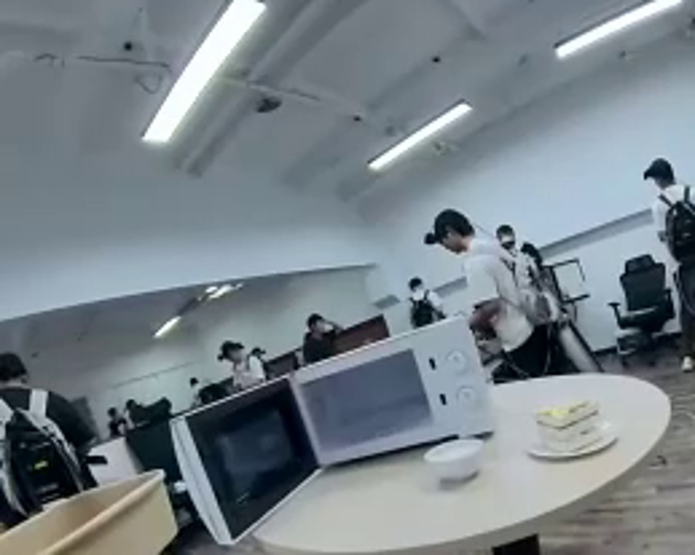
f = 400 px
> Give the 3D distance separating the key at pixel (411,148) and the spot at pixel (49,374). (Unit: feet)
There isn't a key in this view.
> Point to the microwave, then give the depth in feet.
(387,398), 3 ft
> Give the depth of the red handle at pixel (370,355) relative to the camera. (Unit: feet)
I can't tell, because I don't see any red handle.
